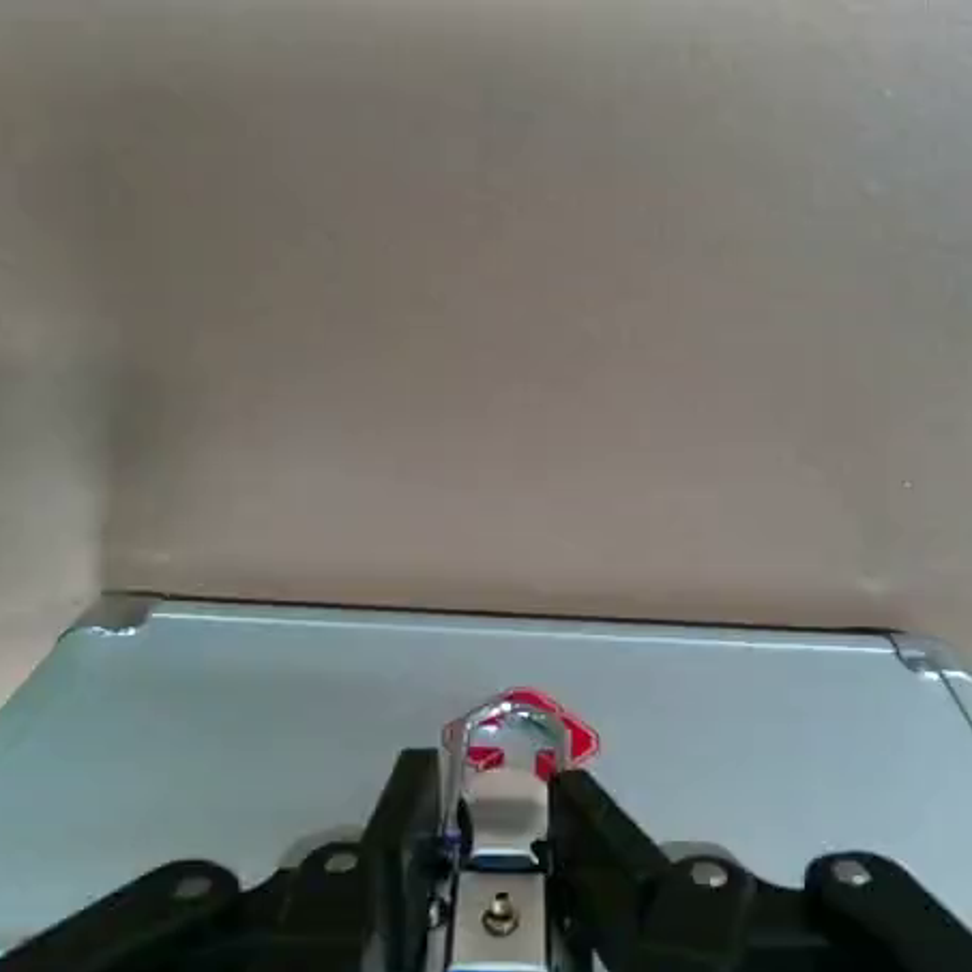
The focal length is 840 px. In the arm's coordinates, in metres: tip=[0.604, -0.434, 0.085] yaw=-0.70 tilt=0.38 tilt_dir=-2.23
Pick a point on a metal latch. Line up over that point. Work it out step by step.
Metal latch: pixel (505, 840)
Spot straight below the gripper: (506, 796)
Gap right in the image ≈ 0.000 m
Gap up in the image ≈ -0.003 m
Image right, in the arm's axes = (cos(yaw), sin(yaw)) = (cos(-0.70), sin(-0.70)) = (0.765, -0.644)
Image up, in the arm's axes = (-sin(yaw), cos(yaw)) = (0.644, 0.765)
Move = gap right × image right + gap up × image up = 0.000 × (0.765, -0.644) + (-0.003) × (0.644, 0.765) = (-0.002, -0.002) m
New position = tip + move = (0.604, -0.434) + (-0.002, -0.002) = (0.602, -0.436) m
Distance to move = √((-0.002)² + (-0.002)²) = 0.003 m
Lined up already (within 0.02 m)? 0.003 < 0.02, so yes
